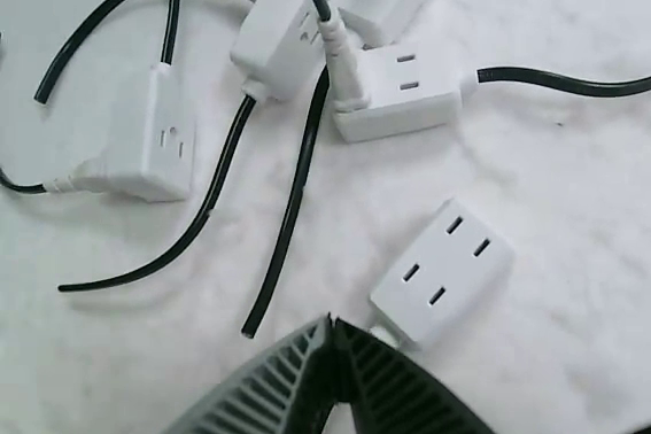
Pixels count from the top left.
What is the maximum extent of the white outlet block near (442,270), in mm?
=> 48 millimetres
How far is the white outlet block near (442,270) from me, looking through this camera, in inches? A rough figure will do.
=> 7 inches
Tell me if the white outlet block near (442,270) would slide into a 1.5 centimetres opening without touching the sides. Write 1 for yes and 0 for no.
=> 0
